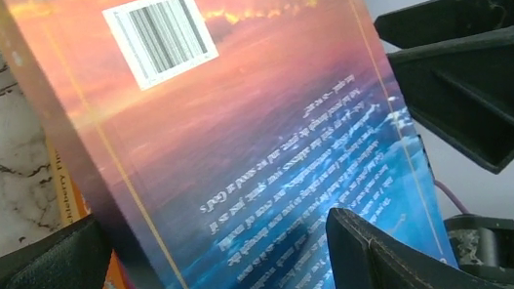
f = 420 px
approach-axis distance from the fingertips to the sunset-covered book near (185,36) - 1.1 in
